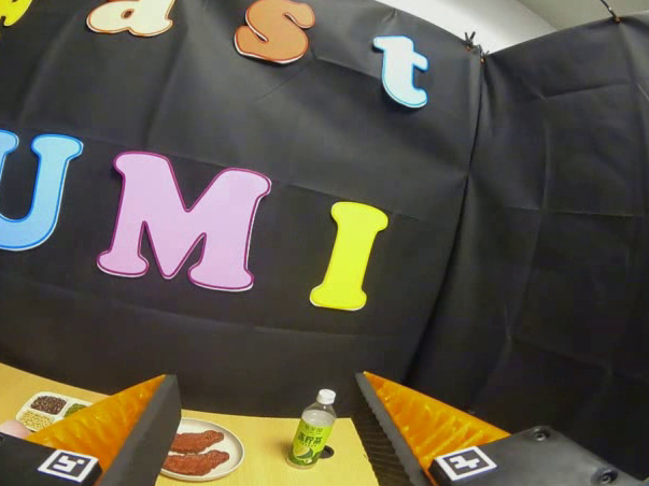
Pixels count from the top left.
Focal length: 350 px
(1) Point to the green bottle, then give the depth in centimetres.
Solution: (312, 429), 50.3 centimeters
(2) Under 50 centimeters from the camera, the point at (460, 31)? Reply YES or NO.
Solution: NO.
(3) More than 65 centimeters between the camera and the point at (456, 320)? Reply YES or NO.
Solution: YES.
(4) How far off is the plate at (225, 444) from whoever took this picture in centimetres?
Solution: 53.7
